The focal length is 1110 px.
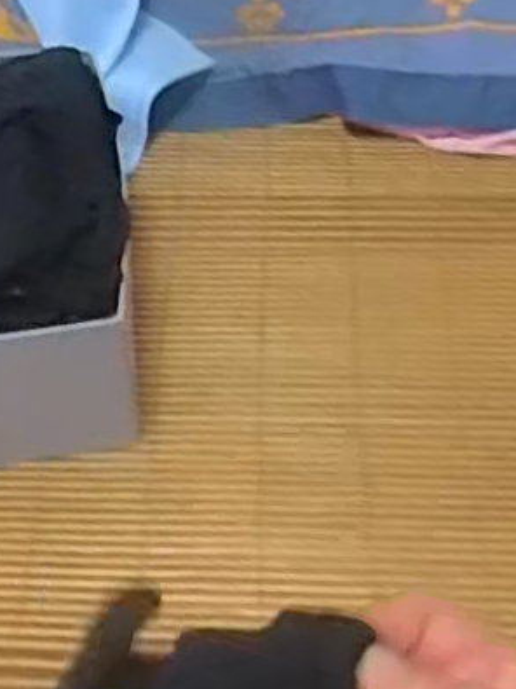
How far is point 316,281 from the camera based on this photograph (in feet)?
2.32

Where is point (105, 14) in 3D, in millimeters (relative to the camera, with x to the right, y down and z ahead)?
(-108, -232, 760)

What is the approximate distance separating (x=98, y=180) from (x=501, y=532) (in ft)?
0.93

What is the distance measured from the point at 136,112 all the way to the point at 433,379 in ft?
0.92

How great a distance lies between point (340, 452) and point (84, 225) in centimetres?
19.4

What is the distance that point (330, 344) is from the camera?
68.2 centimetres

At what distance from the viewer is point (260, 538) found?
602mm

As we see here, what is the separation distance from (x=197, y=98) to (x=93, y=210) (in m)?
0.25

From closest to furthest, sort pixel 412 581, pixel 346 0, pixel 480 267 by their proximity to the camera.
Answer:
pixel 412 581, pixel 480 267, pixel 346 0

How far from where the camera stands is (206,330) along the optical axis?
0.69m

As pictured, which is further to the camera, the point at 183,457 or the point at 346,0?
the point at 346,0

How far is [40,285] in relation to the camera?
55.2cm

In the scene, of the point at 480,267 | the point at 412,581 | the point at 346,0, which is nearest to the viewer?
the point at 412,581

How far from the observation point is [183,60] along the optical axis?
78.2 centimetres

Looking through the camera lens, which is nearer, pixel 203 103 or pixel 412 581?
pixel 412 581

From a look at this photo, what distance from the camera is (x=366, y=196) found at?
0.75 m

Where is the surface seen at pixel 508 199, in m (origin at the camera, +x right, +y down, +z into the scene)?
(0.168, -0.098, 0.741)

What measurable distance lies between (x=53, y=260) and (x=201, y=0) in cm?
31.0

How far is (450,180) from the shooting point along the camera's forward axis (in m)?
0.76

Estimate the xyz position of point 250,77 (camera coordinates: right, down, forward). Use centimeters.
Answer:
(-0.6, -19.4, 78.9)

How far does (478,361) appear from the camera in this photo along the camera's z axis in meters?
0.67

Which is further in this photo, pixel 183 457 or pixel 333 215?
pixel 333 215

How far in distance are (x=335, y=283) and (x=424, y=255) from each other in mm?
61
